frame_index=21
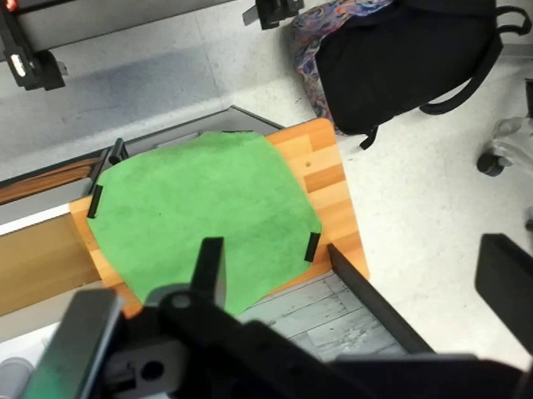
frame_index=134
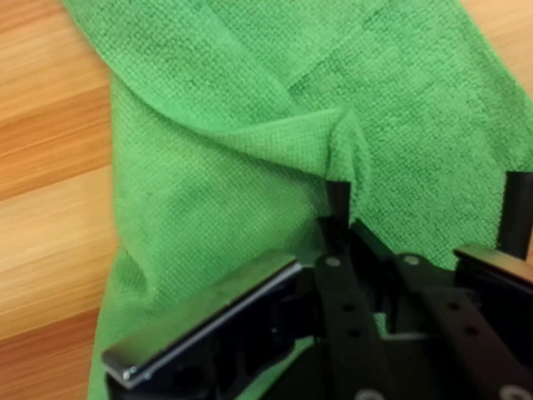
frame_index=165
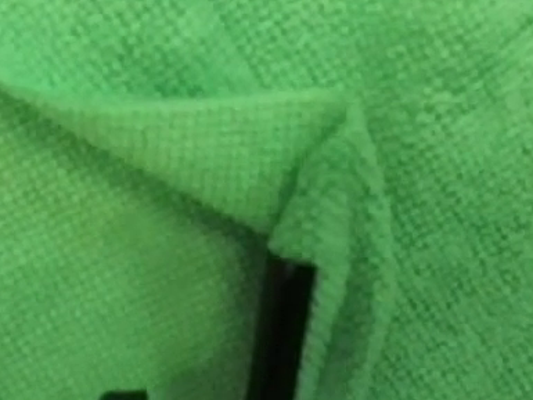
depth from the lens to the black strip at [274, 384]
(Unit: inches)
about 7 in
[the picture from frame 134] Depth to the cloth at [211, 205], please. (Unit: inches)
about 7 in
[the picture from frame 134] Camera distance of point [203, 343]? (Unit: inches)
about 4 in
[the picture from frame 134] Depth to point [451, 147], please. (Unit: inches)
about 7 in
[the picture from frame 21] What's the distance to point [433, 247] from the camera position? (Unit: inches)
about 56 in
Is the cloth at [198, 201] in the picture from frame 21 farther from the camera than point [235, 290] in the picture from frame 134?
yes
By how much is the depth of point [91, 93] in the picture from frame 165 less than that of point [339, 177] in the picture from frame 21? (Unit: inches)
21 in
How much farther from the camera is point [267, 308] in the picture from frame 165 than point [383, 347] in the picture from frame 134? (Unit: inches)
3 in
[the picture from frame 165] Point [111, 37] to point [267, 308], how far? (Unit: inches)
about 2 in
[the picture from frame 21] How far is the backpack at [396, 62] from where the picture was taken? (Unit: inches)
about 41 in
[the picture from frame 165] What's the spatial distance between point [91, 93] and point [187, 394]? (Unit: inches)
about 2 in
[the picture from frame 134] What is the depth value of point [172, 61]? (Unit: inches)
about 6 in
